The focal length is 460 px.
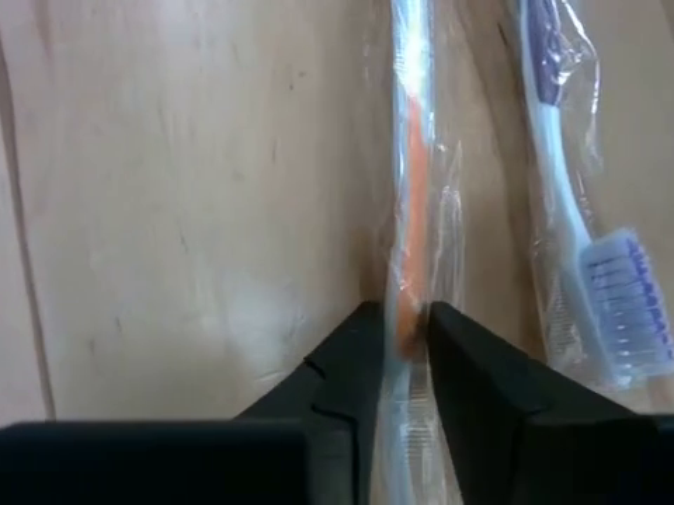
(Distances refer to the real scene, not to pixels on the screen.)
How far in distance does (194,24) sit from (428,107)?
0.061 m

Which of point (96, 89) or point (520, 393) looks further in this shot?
point (96, 89)

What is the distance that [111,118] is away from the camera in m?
0.112

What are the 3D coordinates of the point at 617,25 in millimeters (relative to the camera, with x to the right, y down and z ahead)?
(70, -57, 108)

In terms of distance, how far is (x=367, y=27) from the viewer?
0.111 metres

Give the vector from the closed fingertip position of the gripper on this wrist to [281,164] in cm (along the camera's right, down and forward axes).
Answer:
(-3.1, -3.9, 0.1)

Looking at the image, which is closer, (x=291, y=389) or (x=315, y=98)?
(x=291, y=389)

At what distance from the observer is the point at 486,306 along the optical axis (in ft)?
0.329

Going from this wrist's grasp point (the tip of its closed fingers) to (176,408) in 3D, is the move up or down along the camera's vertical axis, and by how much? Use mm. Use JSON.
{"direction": "down", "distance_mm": 17}

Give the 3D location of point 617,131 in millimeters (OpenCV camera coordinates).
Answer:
(68, -29, 105)

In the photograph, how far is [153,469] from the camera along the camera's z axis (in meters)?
0.037

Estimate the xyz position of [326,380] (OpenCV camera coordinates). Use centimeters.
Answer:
(-0.1, 1.9, 6.8)

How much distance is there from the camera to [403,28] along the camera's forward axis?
0.108 metres

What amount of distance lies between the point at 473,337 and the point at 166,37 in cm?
10.0

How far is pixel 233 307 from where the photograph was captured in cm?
10.7

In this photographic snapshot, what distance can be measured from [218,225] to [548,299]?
77 millimetres

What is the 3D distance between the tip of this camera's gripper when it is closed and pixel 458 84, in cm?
6.0

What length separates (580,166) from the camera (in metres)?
0.103

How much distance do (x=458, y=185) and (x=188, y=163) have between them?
0.063m

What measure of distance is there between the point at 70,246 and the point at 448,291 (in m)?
0.088

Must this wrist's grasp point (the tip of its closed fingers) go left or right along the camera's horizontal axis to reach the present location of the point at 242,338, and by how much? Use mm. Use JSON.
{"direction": "left", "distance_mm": 39}

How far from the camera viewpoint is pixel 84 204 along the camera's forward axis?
111mm

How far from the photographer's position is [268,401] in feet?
0.206

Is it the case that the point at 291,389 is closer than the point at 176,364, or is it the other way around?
the point at 291,389
